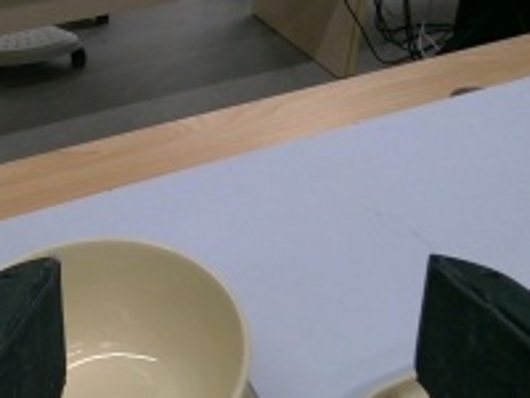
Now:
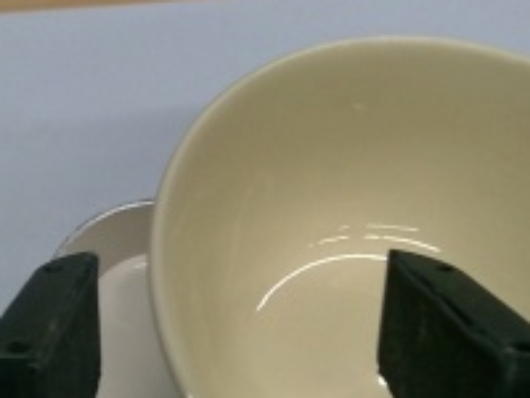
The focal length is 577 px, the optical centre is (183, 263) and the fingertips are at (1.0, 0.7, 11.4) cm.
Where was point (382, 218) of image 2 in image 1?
[101, 334]
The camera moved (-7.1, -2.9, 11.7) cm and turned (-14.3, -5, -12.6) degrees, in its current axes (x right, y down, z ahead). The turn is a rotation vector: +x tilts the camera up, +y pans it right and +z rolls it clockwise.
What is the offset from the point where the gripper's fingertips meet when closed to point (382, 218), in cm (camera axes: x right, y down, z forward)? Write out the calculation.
In image 1: (101, 334)
Lens distortion: small
Corrected for the turn = (101, 334) rotated by (14.3, 5, 12.6) degrees = (154, 176)
Disparity in x = 154 - 382 = -228 px
Pixels from centre = 154 - 183 = -29 px
Depth = (focal length * move right - pixels from centre * move ahead) / disparity = (577 * (-7.1) - (-29) * 11.7) / (-228) = (-4096.7 - (-339.3)) / (-228) = -3757.4 / (-228) = 16.5 cm
Right of the camera = (x - centre x) * depth / focal length = (382 - 183) * 16.5 / 577 = 5.7 cm
Down from the camera = (y - centre y) * depth / focal length = (218 - 263) * 16.5 / 577 = -1.3 cm
Offset = (right, down, depth) - fingertips = (5.7, -1.3, 16.5) - (1.0, 0.7, 11.4) = (4.7, -2.0, 5.1) cm
Between the fingers? no
